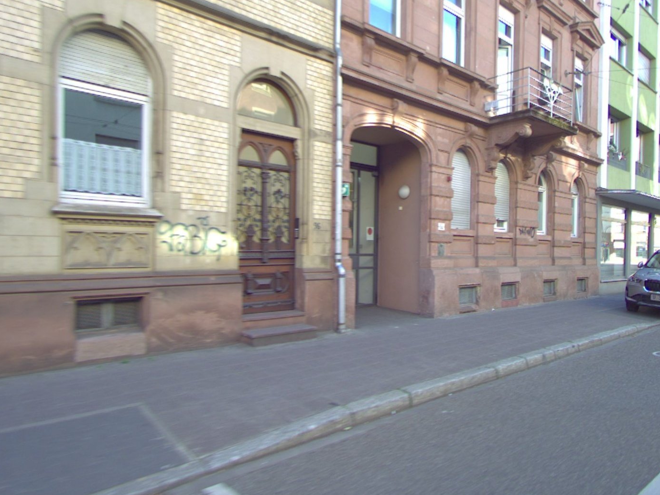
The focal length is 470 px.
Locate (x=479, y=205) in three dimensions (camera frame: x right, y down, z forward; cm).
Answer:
(353, -96, 1123)

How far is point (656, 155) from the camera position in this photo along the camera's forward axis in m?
19.6

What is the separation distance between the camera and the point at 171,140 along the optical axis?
630 centimetres

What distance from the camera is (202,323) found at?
6500mm

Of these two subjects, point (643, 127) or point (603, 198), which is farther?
point (643, 127)

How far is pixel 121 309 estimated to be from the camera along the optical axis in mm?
6042

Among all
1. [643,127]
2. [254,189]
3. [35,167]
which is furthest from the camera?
[643,127]

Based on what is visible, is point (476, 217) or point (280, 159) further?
point (476, 217)

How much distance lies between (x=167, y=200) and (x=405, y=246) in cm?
585

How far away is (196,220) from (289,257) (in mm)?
1845

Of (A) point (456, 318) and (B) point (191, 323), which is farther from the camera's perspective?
(A) point (456, 318)

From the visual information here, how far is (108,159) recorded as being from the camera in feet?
19.8

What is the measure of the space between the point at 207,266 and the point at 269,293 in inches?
50.6

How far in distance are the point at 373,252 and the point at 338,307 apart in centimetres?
327

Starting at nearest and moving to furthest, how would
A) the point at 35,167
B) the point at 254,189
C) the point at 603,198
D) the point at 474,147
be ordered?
the point at 35,167 → the point at 254,189 → the point at 474,147 → the point at 603,198

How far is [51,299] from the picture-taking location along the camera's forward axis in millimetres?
5308

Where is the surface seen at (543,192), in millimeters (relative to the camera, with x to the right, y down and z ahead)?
(5935, -1469, 13189)

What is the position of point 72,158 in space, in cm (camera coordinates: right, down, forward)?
(-314, -104, 578)

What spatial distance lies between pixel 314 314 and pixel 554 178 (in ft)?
33.1

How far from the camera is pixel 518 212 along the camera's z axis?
12430mm

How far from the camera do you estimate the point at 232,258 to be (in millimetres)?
6914

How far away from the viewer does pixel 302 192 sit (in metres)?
7.84

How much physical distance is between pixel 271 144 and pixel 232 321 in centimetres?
277
